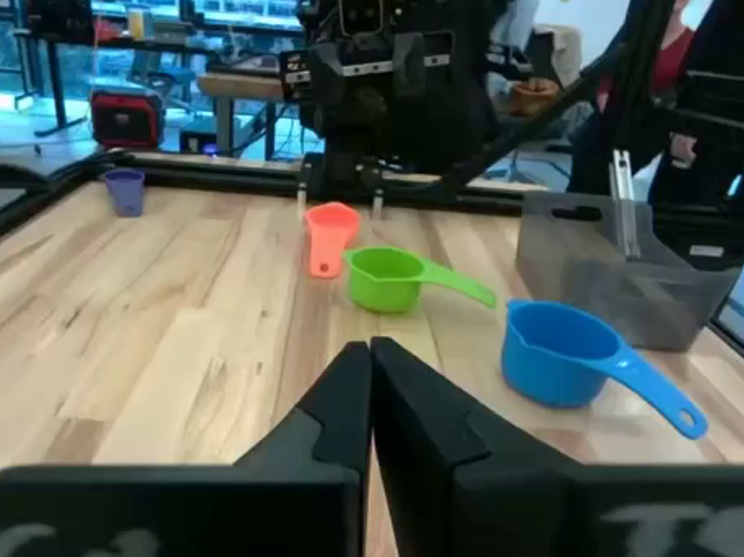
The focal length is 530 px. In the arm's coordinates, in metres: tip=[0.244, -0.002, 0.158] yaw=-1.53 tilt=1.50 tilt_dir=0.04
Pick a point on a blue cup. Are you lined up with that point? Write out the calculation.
Blue cup: pixel (561, 371)
Spot straight below the gripper: below the picture
Error right in the picture ≈ 0.168 m
Error up in the picture ≈ 0.207 m
Picture right, in the arm's axes = (cos(yaw), sin(yaw)) = (cos(-1.53), sin(-1.53)) = (0.041, -0.999)
Picture up, in the arm's axes = (-sin(yaw), cos(yaw)) = (0.999, 0.041)
Move = error right × picture right + error up × picture up = 0.168 × (0.041, -0.999) + 0.207 × (0.999, 0.041) = (0.214, -0.159) m
Goal = tip + move = (0.244, -0.002) + (0.214, -0.159) = (0.458, -0.161) m
Distance to move = √(0.214² + (-0.159)²) = 0.267 m
Lined up (within 0.02 m)? 0.267 ≥ 0.02, so no
